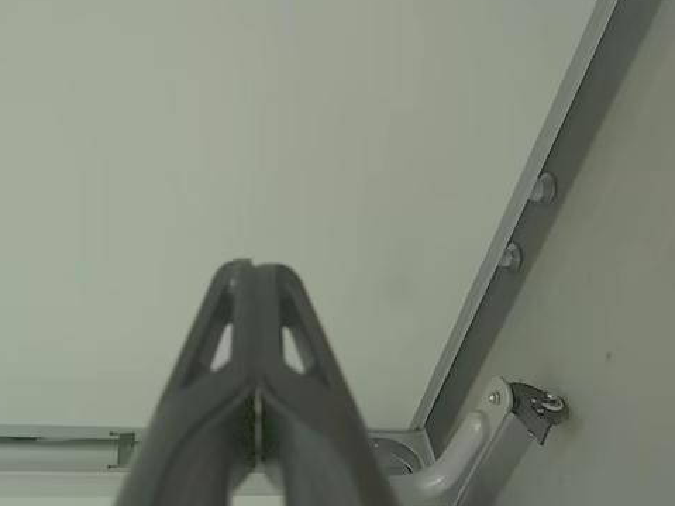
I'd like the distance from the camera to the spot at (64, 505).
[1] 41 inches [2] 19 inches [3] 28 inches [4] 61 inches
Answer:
[3]
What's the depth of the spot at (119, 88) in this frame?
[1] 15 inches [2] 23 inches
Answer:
[2]
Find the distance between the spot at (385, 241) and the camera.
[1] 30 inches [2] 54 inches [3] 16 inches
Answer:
[1]
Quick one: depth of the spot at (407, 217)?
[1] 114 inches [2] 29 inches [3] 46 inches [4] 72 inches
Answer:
[2]
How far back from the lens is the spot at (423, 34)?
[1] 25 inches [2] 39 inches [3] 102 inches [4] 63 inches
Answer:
[1]
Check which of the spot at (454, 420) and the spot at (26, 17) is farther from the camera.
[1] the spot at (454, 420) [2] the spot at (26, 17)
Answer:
[1]
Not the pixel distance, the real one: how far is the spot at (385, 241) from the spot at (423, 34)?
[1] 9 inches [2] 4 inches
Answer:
[1]
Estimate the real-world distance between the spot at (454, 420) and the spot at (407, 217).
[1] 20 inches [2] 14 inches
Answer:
[2]
